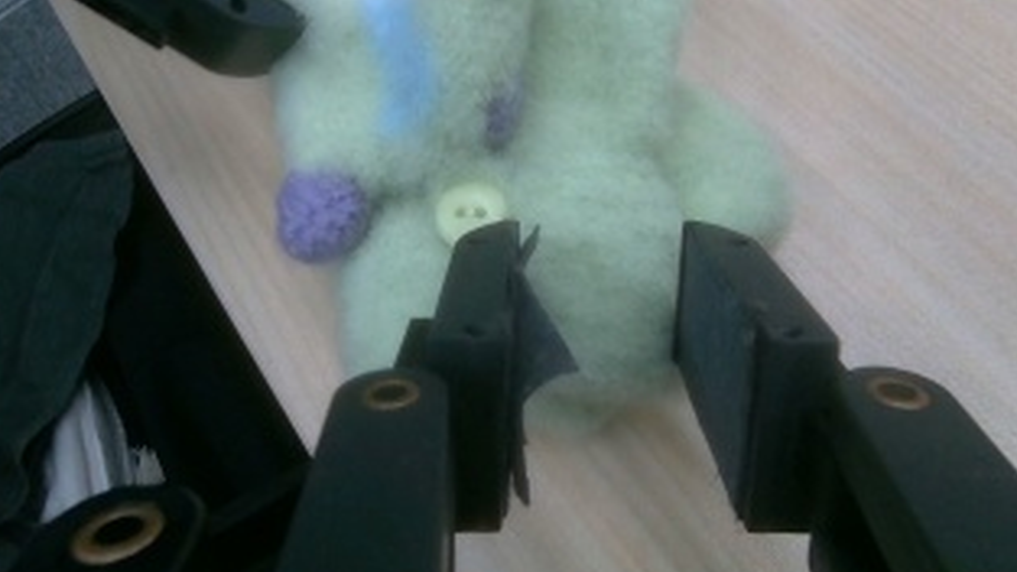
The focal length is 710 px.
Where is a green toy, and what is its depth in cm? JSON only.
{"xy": [485, 102], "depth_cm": 11.0}
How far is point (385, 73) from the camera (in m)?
0.120
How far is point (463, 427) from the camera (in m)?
0.070
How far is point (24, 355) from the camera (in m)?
0.254
